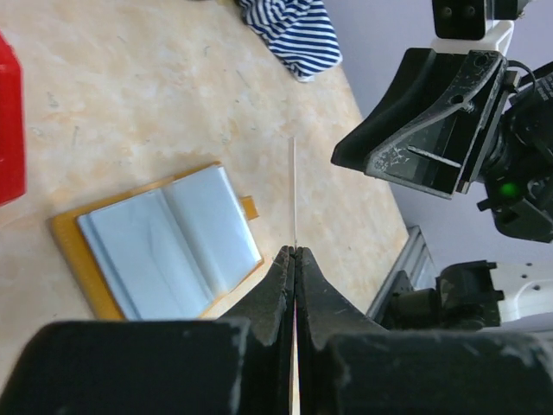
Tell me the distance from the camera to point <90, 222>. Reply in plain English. The camera depth at point <90, 222> is 8.8 in.
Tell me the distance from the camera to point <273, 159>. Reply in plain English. The camera depth at point <273, 159> is 16.8 in.
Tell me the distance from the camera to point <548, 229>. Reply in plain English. The camera depth at point <548, 229> is 13.2 in.
